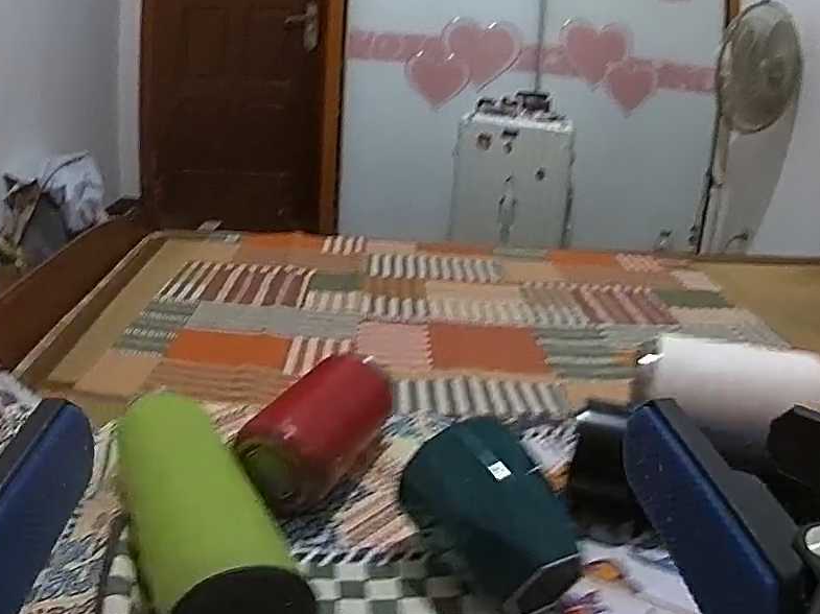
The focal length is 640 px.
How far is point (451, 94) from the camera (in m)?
2.283
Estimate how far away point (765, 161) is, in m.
1.981
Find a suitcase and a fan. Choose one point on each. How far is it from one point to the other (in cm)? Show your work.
Suitcase: pixel (513, 158), depth ~ 193.2 cm
Fan: pixel (756, 77), depth ~ 170.5 cm
Gap across the image ~ 81.3 cm
Depth gap = 193.2 - 170.5 = 22.7 cm
Total distance = sqrt(gap across the image**2 + depth gap**2) = sqrt(81.3**2 + 22.7**2) = 84.4 cm
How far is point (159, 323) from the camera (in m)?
1.020
